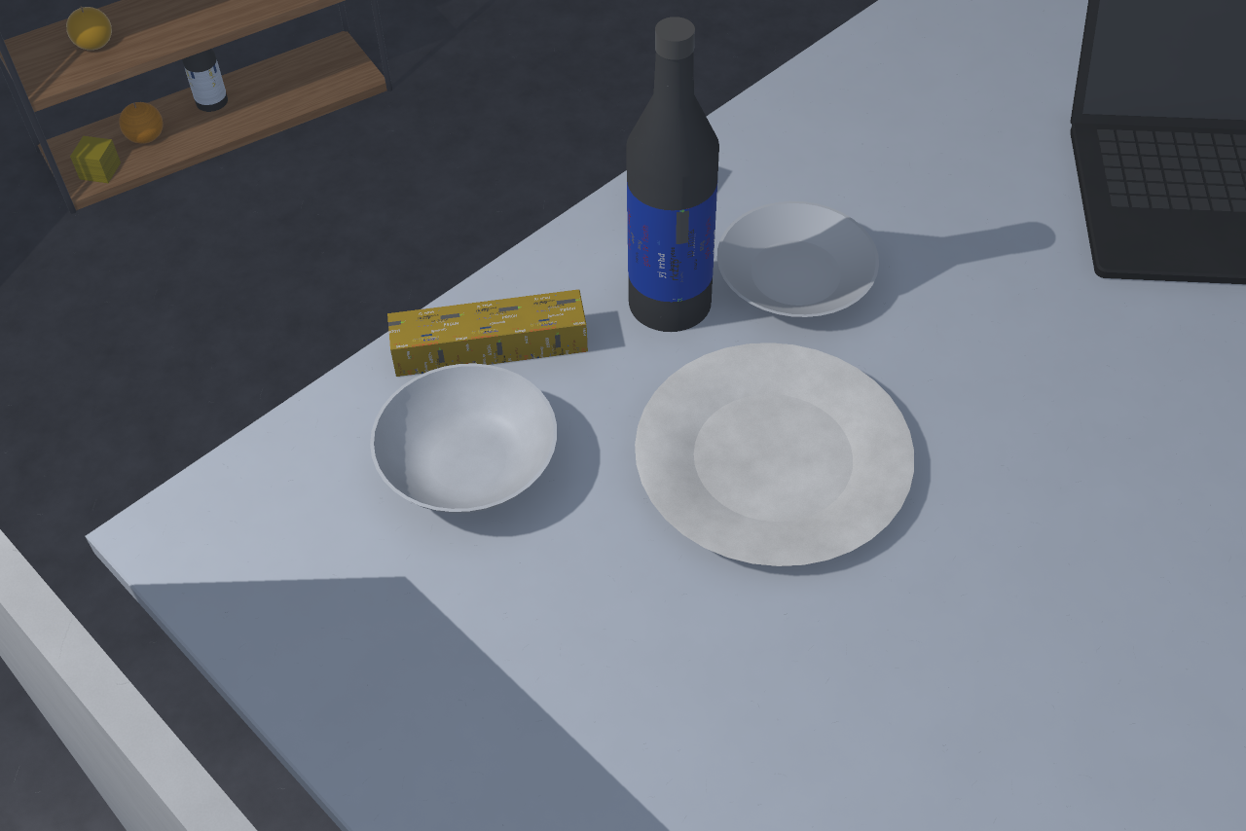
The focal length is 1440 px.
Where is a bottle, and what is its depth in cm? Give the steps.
Position in the image: (672, 192)
Endpoints: (627, 174), (717, 174)
Size in the image = 717 - 627 = 90 px
Physical size ~ 7.4 cm
Distance from the camera = focal length * physical size / size in the image = 1440 * 7.4 / 90 = 118.4 cm
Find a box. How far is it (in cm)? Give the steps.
Position in the image: (488, 332)
Endpoints: (390, 345), (585, 320)
Size in the image = sqrt((585 - 390)**2 + (345 - 320)**2) = 197 px
Physical size ~ 16.9 cm
Distance from the camera = focal length * physical size / size in the image = 1440 * 16.9 / 197 = 123.5 cm
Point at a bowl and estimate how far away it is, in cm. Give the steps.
Position in the image: (463, 438)
Endpoints: (371, 438), (556, 438)
Size in the image = 556 - 371 = 185 px
Physical size ~ 15.2 cm
Distance from the camera = focal length * physical size / size in the image = 1440 * 15.2 / 185 = 118.3 cm
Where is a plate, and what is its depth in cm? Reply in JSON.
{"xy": [797, 259], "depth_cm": 134.9}
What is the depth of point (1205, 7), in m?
1.396
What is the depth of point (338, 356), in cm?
216.7
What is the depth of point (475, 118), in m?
2.500
